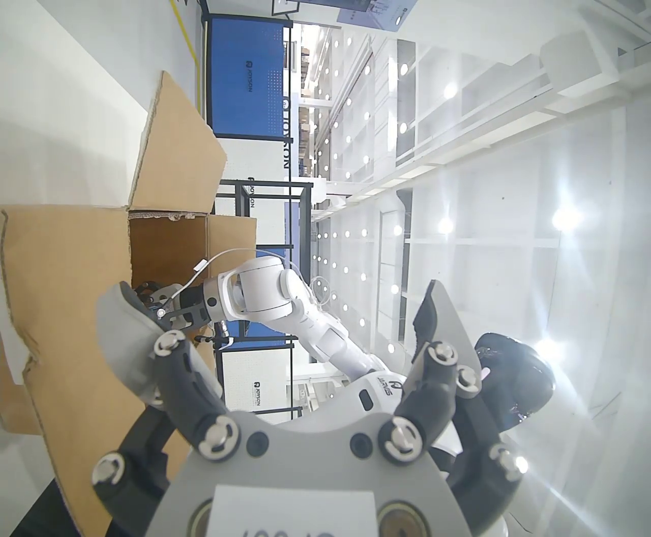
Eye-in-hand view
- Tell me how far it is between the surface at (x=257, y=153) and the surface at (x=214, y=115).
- approx. 0.66 metres
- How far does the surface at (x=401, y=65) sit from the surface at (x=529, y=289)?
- approx. 5.01 metres
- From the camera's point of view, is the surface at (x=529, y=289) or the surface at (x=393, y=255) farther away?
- the surface at (x=393, y=255)
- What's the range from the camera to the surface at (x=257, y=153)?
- approx. 3.03 metres
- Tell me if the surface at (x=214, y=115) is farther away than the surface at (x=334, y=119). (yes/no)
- no
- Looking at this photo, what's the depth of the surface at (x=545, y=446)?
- approx. 2.92 metres
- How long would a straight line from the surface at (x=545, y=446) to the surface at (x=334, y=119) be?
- approx. 8.11 metres
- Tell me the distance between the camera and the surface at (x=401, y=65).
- approx. 4.90 metres
